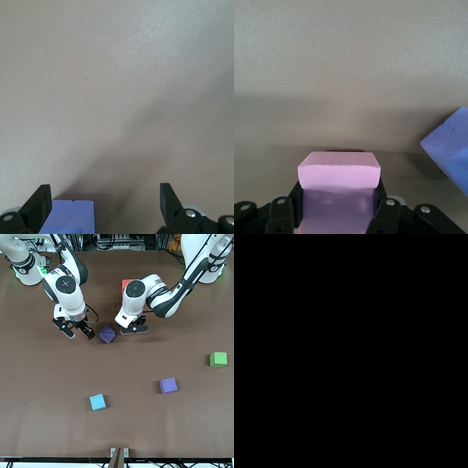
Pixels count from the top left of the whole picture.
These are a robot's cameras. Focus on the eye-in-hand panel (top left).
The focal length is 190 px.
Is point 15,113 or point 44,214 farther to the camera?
point 15,113

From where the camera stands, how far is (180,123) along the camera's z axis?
0.815ft

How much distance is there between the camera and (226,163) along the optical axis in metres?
0.249

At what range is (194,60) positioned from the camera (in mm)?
241

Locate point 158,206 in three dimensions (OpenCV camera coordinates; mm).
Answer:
(57, 123, 258)

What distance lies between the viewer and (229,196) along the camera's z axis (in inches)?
9.92

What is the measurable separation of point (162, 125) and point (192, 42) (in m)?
0.114

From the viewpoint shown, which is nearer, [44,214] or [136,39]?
[44,214]

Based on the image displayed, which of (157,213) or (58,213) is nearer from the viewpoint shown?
(58,213)

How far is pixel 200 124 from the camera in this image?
247 mm

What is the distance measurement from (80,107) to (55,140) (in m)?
0.058

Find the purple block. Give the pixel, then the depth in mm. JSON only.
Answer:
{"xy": [71, 217], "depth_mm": 224}

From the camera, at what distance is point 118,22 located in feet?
0.796

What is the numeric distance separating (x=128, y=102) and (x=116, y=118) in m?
0.026

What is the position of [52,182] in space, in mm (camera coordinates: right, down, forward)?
(-91, 91, 264)

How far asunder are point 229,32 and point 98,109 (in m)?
0.194

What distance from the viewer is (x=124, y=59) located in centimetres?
24.6

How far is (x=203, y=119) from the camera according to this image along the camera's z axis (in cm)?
24.6
